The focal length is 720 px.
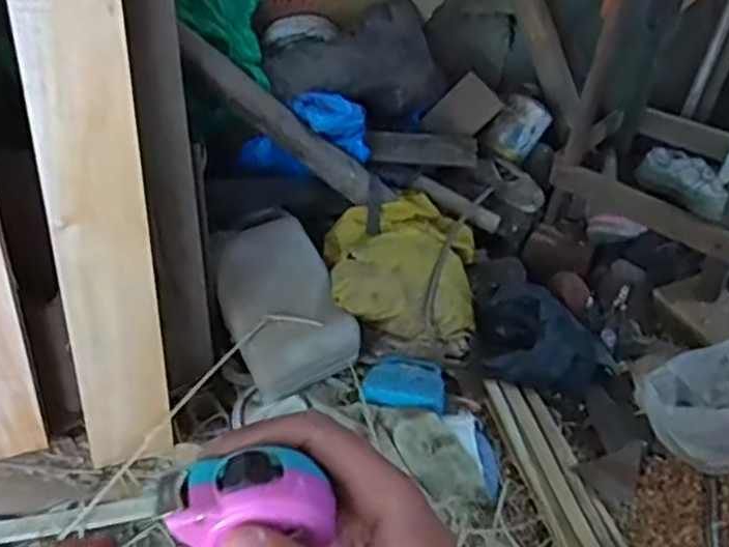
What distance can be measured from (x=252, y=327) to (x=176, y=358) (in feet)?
0.41

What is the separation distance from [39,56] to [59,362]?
458 millimetres

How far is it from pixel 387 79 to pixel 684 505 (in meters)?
0.83

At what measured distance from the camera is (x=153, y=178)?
0.98m

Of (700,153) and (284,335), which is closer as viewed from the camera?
(284,335)

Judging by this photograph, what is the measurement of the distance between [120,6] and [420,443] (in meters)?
0.67

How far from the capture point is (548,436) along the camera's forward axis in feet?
3.65

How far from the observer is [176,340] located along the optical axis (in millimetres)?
1094

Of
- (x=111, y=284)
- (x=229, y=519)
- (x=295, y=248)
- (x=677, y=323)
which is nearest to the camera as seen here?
(x=229, y=519)

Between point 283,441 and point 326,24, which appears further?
point 326,24

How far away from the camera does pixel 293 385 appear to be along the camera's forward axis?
1.11 metres

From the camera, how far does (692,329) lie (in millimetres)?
1300

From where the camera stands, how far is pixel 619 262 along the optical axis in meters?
1.43

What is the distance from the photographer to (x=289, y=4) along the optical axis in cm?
127.7

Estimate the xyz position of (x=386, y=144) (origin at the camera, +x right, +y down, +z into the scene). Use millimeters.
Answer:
(40, -230, 1280)

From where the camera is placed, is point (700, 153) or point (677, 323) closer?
point (677, 323)

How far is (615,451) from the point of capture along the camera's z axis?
1.10m

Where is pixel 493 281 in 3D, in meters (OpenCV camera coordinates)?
(0.243, 0.015, 1.350)

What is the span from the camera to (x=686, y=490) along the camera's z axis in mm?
1072

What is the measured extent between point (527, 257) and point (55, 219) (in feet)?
2.92

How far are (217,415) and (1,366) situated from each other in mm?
317

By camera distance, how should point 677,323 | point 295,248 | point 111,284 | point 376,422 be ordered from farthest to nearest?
point 677,323
point 295,248
point 376,422
point 111,284

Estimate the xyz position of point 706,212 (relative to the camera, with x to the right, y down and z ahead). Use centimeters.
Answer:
(71.5, -12.6, 148.5)
